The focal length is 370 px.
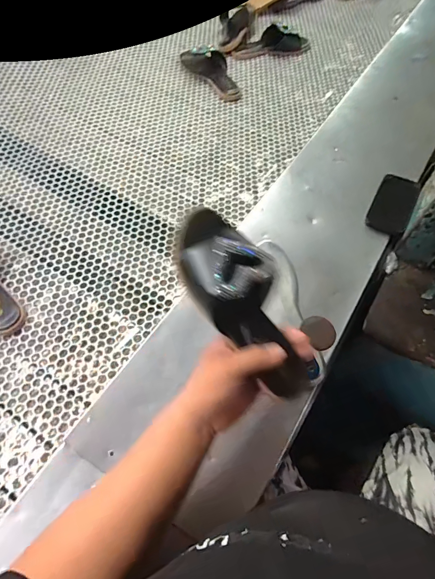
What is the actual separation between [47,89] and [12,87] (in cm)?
8.1

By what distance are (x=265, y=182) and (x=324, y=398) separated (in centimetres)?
73.3

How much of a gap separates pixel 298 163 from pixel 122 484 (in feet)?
2.163

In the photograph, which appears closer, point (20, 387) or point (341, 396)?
point (20, 387)

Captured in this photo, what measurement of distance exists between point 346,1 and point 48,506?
1609 millimetres

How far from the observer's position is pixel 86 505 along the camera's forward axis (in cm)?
33.2

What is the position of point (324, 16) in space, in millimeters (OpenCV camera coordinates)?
(340, -873, 1177)

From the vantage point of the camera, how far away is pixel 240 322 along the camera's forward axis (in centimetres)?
39.3

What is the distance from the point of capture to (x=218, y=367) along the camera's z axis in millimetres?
368

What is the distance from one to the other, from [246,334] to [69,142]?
63.9cm

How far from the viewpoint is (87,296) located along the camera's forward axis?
603mm

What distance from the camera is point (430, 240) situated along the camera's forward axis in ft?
1.978

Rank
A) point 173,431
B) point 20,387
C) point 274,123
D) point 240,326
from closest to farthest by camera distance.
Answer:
point 173,431, point 240,326, point 20,387, point 274,123

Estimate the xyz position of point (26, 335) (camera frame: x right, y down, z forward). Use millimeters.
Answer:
(-293, 71, 565)

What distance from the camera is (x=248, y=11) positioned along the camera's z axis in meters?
1.063

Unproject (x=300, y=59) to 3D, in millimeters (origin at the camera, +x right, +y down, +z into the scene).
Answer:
(228, -635, 1017)

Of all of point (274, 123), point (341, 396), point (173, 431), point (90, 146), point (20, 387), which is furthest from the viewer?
point (341, 396)

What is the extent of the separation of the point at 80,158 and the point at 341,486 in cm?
114.1

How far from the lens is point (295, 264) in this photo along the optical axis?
614 mm

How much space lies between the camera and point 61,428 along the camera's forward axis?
496 millimetres

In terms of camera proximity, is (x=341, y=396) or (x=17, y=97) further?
(x=341, y=396)

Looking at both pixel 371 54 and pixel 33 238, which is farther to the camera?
pixel 371 54

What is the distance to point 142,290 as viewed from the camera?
61.4 centimetres
